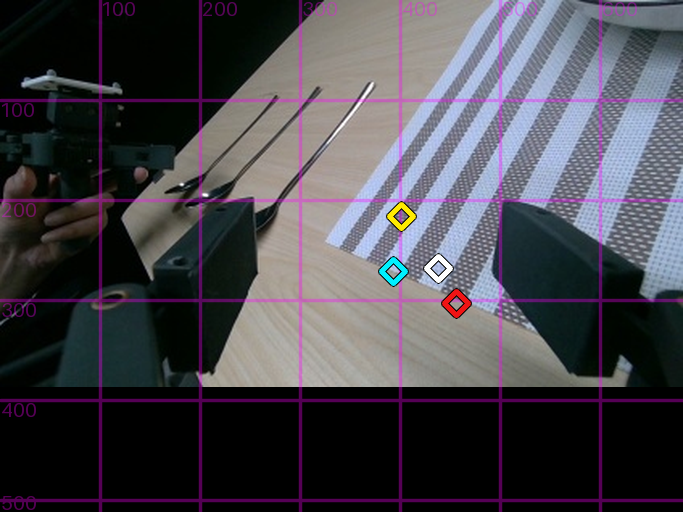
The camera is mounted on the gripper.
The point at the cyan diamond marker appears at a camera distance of 16.0 centimetres.
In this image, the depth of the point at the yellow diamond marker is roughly 18.0 centimetres.
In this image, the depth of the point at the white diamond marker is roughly 14.7 centimetres.
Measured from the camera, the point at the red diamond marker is 13.3 centimetres away.
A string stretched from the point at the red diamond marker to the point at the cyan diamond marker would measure 3.4 centimetres.
